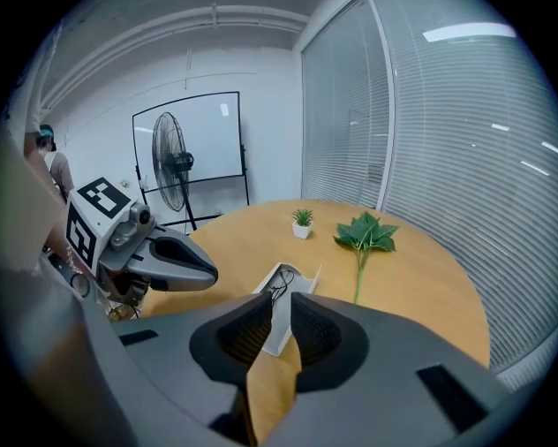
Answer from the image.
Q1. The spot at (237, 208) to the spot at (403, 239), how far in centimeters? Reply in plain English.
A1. My estimate is 173 cm.

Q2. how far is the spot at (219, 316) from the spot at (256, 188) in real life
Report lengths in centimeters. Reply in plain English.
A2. Approximately 175 cm.

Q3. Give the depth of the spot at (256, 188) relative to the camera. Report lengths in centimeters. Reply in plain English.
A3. Estimated at 171 cm.

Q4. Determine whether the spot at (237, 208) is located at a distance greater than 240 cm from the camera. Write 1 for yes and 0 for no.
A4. 0

